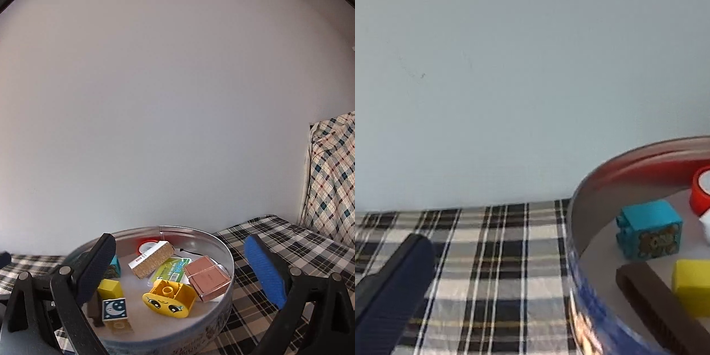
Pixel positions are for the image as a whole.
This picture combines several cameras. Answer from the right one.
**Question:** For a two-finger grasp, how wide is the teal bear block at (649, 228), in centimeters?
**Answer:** about 4.9cm

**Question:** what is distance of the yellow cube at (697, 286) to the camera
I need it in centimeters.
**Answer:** about 17.7cm

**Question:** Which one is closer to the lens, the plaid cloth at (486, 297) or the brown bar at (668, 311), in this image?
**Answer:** the brown bar

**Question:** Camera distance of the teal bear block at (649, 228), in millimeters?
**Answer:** about 233mm

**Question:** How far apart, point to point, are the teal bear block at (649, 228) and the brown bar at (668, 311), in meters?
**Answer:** about 0.071m

